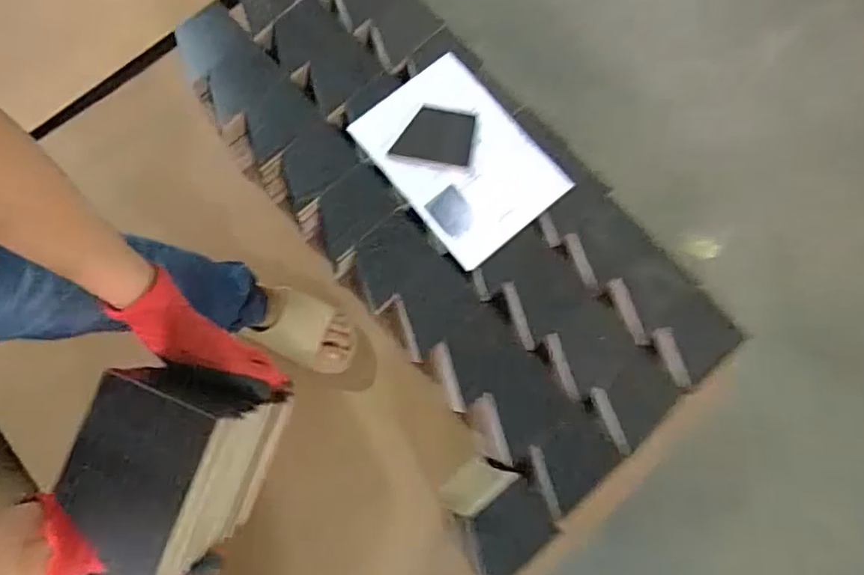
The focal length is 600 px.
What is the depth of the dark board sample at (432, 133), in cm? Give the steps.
Edges: (390, 147), (472, 160)
Physical size ≈ 13.2 cm
Apparent size = sqrt((472 - 390)^2 + (160 - 147)^2) = 83 px
Depth = focal length * physical size / apparent size = 600 * 13.2 / 83 = 95.4 cm
